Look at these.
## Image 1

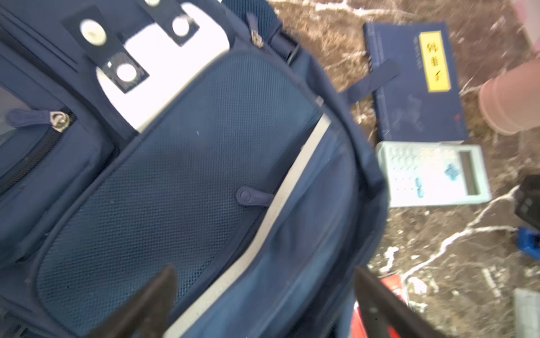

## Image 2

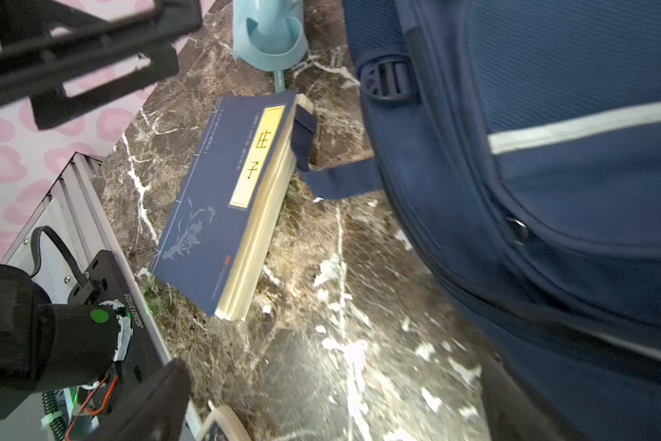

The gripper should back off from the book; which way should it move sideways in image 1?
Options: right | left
left
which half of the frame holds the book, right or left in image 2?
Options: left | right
left
